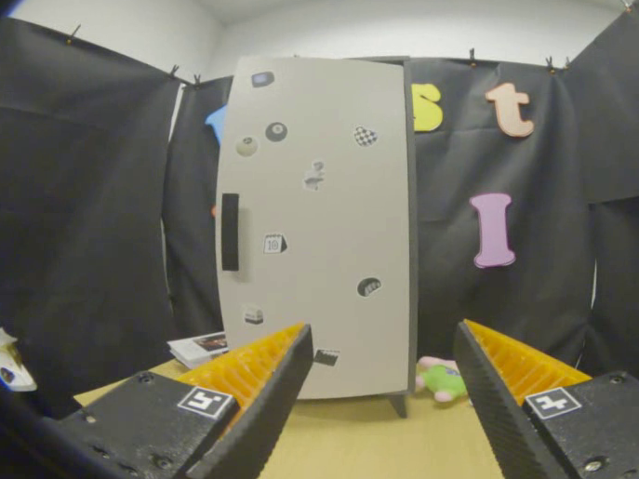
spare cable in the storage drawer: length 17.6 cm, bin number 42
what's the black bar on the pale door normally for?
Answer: It's a handle, used to pull the door open.
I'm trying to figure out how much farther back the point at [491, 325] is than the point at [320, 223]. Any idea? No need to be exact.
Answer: about 0.44m
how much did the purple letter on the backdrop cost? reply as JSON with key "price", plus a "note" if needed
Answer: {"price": null, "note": "can't tell the price from a photo"}
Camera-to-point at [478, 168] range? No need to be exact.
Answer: about 1.03m
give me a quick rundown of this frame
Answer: A gripper with orange-lined fingers faces a pale cabinet-like unit covered in stickers, with black sheeting and colorful letters behind it.
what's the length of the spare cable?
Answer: 17.6 cm
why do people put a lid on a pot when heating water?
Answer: It traps heat so the water boils faster.
